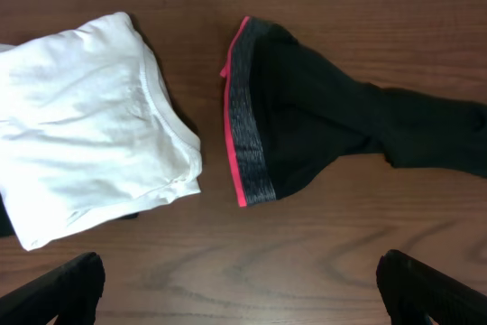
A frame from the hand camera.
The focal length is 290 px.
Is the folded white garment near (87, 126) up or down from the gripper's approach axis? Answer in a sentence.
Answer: To aim directly at the folded white garment near (87, 126), the end effector must shift, in its own frame, down.
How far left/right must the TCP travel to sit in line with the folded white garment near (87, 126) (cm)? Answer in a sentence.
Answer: The side-to-side move that centers the gripper on the folded white garment near (87, 126) is 16.2 cm left.
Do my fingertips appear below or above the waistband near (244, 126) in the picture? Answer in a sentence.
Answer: The fingertips appear below the waistband near (244, 126) in the picture.
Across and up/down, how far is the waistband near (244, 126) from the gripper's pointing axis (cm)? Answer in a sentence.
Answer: Aligning the claw with the waistband near (244, 126) in the gripper frame takes 0.4 cm right and 4.8 cm down.
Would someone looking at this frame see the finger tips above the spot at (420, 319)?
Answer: Yep.
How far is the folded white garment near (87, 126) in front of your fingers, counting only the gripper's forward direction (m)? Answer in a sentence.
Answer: In the gripper's forward direction, the gap from the tips to the folded white garment near (87, 126) measures 0.219 m.
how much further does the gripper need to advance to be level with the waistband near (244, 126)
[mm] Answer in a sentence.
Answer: Projected onto the approach axis, the distance from the fingertips to the waistband near (244, 126) comes to 274 mm.
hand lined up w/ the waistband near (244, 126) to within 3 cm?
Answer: Nope
